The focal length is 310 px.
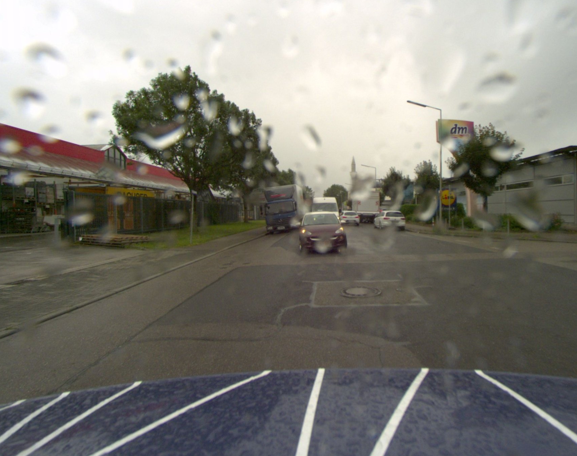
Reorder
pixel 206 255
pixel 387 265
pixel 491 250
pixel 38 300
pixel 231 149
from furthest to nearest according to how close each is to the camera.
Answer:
1. pixel 231 149
2. pixel 206 255
3. pixel 491 250
4. pixel 387 265
5. pixel 38 300

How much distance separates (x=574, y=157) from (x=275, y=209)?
20376mm

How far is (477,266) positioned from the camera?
24.4 feet

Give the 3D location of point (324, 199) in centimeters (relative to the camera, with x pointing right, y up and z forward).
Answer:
(283, 218, 2287)

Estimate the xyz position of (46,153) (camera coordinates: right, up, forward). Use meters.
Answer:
(-22.58, 7.11, 31.58)

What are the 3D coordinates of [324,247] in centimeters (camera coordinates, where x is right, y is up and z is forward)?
(132, -65, 1046)

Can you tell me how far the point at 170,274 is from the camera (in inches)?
370

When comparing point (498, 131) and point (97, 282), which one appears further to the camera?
point (498, 131)

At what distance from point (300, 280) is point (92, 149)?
38.6m

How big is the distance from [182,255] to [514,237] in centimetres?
1493

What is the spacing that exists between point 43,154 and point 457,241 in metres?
36.5

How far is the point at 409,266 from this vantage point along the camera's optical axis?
8149 millimetres

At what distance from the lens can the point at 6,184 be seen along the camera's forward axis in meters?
27.3

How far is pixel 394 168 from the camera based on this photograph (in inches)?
1645

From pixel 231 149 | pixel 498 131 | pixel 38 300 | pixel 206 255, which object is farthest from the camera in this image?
pixel 231 149

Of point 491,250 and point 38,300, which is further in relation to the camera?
point 491,250

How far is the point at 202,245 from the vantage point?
16233 mm

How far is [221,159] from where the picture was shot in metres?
21.5

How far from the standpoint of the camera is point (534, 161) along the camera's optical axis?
68.5ft

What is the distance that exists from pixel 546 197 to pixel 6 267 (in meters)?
29.2

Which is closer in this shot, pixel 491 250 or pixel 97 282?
pixel 97 282

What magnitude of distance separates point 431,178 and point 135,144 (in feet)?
84.4

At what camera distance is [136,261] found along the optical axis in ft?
36.8
